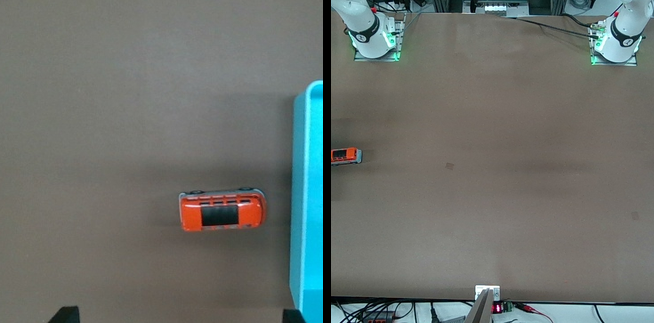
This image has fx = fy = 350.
If the end effector should aim straight at the bus near <222, 210>, what in-plane move is needed? Answer: About 3.5cm to the right and 0.2cm up.
What forward distance along the gripper's axis separates the fingertips from the bus near <222, 210>? Answer: Around 29.8cm to go.
